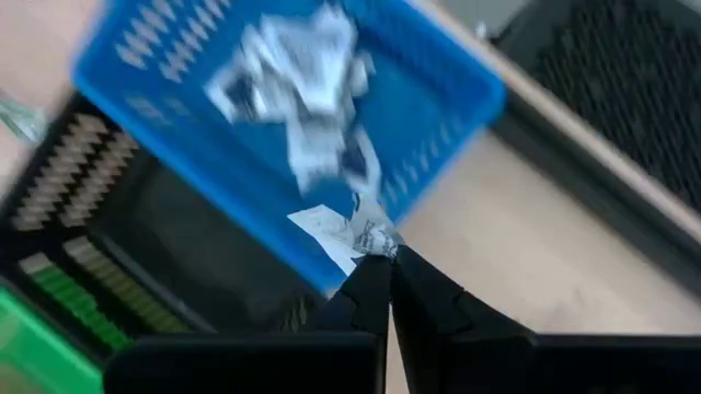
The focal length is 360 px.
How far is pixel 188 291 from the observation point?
222 millimetres

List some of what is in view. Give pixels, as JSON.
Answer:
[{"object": "small white packet", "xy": [349, 232]}]

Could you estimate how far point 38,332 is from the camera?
17.7 cm

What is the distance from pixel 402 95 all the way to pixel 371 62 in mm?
23

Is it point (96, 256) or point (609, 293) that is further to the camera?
point (96, 256)

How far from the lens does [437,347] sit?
61mm

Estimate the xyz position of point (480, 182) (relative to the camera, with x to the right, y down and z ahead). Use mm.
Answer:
(69, -9, 192)

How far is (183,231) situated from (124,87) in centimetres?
8.8

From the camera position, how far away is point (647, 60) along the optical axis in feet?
1.392

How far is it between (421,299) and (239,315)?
0.587 ft

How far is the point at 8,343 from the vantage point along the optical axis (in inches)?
9.30

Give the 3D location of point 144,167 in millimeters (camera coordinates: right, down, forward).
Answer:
(-126, -19, 212)

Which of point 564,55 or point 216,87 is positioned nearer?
point 216,87

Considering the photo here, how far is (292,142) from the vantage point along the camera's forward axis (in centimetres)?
18.4

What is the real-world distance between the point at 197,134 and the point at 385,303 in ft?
0.504

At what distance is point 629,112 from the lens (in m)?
0.438

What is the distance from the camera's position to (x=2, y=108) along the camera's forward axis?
216 mm

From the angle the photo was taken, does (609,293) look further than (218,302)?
No
